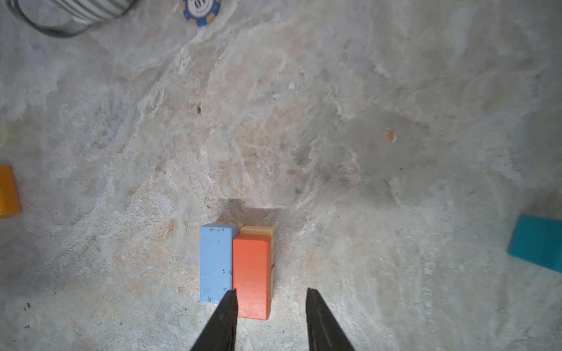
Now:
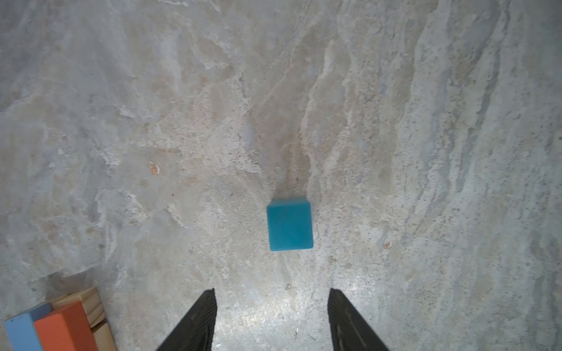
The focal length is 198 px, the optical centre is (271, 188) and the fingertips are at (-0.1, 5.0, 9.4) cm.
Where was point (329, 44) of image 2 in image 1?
out of view
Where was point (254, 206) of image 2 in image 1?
[494, 213]
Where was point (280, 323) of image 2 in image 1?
[474, 343]
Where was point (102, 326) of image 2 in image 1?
[273, 268]
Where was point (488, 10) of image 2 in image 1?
out of view
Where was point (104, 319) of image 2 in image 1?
[274, 262]
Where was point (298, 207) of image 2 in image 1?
out of view
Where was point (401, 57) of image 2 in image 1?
out of view
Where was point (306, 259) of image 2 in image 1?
[537, 291]
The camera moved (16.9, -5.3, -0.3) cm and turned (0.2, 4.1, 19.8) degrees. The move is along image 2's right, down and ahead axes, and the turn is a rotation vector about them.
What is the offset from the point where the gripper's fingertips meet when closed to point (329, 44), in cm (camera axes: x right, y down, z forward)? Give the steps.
In image 1: out of view, so can't triangulate
Depth: about 15.0 cm
Right of the camera: about 4.4 cm
Down from the camera: about -10.3 cm
From the fingertips = (right, down, depth) - fingertips = (4.4, -10.3, 15.0) - (-0.1, 5.0, 9.4) = (4.5, -15.3, 5.6) cm
Between the fingers? no
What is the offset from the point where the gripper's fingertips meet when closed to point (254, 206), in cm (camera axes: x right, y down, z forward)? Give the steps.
In image 1: (494, 213)
Lens distortion: small
Without the rotation = (494, 213) rotated by (-0.2, -4.1, -19.8) degrees = (460, 143)
Parallax in x = 460 - 254 = 206 px
Pixels from centre = 460 - 271 = 189 px
Depth = (focal length * move right - pixels from centre * move ahead) / parallax = (198 * 16.9 - 189 * (-0.3)) / 206 = (3346.2 - (-56.7)) / 206 = 3402.9 / 206 = 16.5 cm
Right of the camera = (x - centre x) * depth / focal length = (254 - 271) * 16.5 / 198 = -1.4 cm
Down from the camera = (y - centre y) * depth / focal length = (206 - 188) * 16.5 / 198 = 1.5 cm
From the fingertips = (right, down, depth) - fingertips = (-1.4, 1.5, 16.5) - (-0.1, 5.0, 9.4) = (-1.3, -3.5, 7.1) cm
Between the fingers? no
